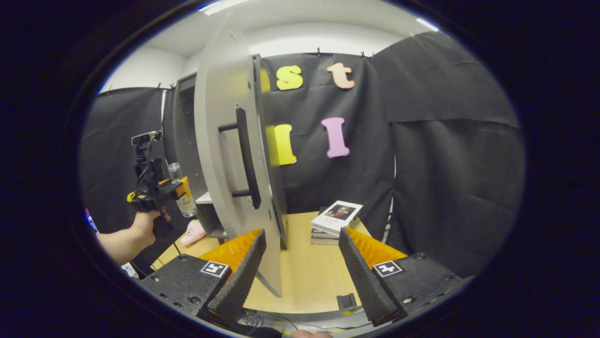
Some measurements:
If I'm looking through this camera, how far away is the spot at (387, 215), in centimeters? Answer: 102.3 centimeters.
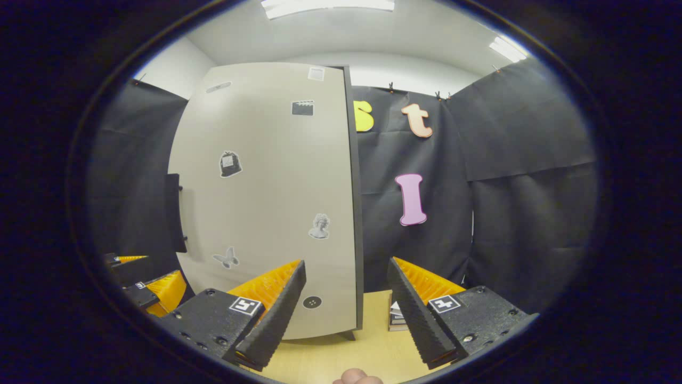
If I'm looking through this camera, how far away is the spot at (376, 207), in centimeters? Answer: 78.8 centimeters.
